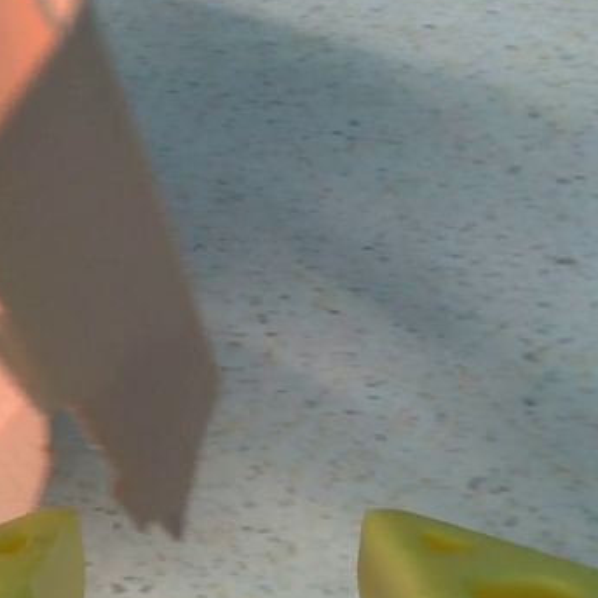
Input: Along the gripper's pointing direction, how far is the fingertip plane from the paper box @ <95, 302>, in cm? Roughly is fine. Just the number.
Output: 2
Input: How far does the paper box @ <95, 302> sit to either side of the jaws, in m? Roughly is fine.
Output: left: 0.02
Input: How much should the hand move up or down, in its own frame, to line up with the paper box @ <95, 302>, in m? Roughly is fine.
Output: up: 0.03
